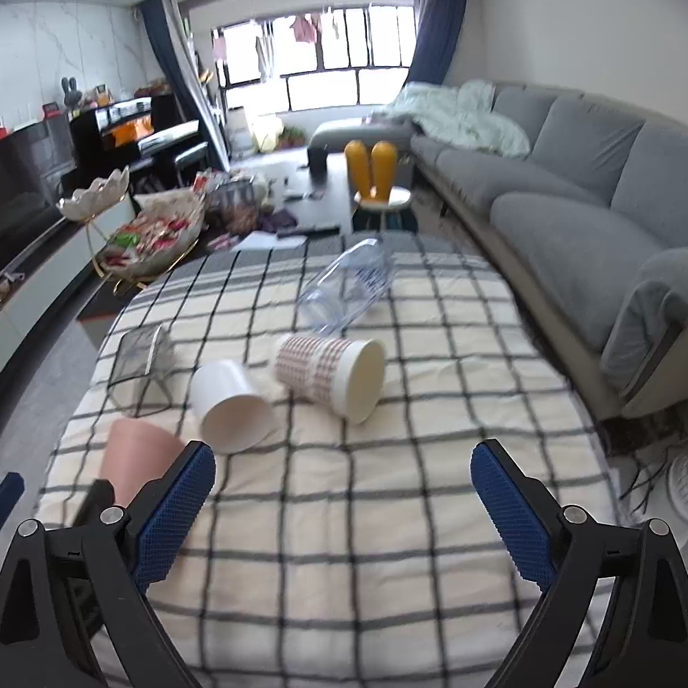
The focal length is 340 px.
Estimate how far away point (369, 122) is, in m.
2.222
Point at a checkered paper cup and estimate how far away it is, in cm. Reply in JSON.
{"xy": [339, 375], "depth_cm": 26.3}
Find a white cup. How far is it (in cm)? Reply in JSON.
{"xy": [234, 417], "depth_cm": 26.0}
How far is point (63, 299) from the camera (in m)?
1.330
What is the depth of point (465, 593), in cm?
18.1
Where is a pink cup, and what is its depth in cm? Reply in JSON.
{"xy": [139, 449], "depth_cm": 21.0}
